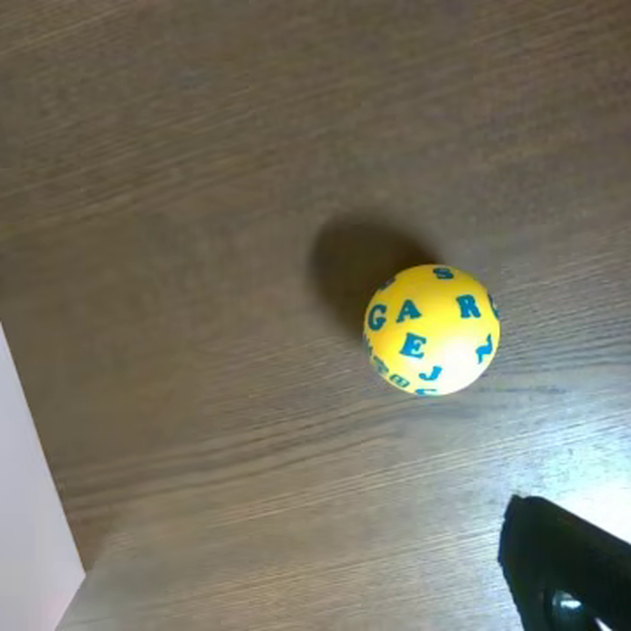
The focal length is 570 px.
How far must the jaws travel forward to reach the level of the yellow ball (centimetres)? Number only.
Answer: 16.3
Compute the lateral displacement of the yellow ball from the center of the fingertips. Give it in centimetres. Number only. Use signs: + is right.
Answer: 8.6
